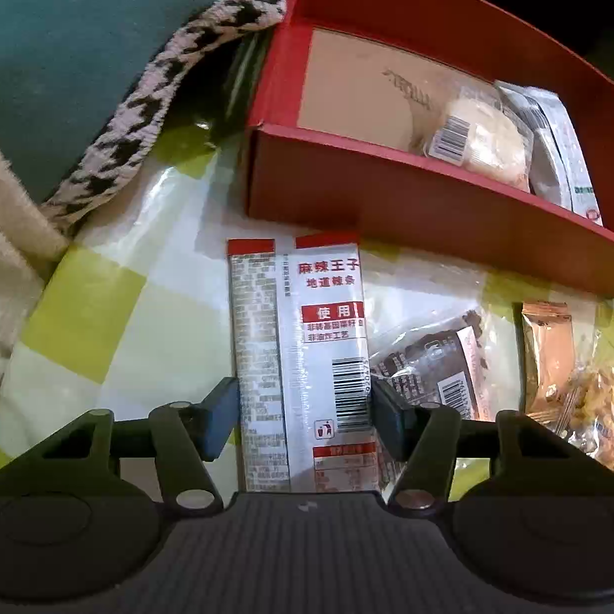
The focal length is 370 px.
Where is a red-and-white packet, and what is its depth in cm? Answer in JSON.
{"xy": [331, 448], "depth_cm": 13.8}
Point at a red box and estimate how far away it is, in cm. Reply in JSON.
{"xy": [326, 181], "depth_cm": 14.0}
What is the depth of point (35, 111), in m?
0.084
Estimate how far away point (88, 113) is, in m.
0.099
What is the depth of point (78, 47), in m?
0.080
